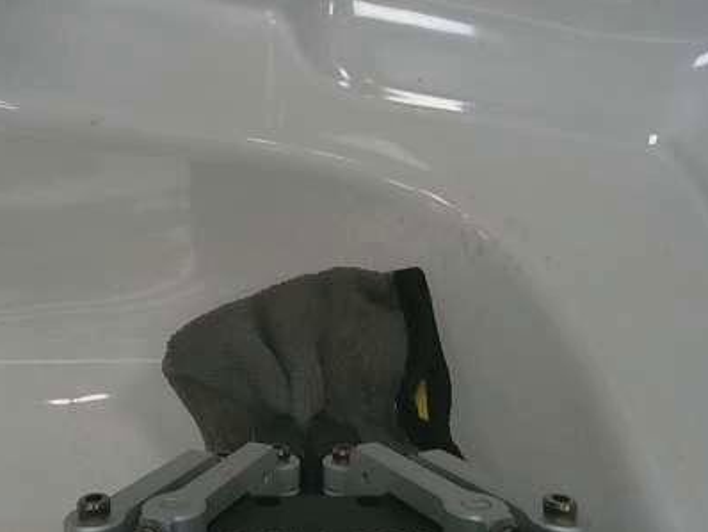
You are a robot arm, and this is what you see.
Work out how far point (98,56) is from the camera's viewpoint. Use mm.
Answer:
254 mm
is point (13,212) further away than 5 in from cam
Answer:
yes
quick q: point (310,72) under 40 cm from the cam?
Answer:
yes
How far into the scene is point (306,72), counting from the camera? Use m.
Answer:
0.281 m
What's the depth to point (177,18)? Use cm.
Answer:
27.6 cm
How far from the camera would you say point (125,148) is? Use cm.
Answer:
25.0 cm
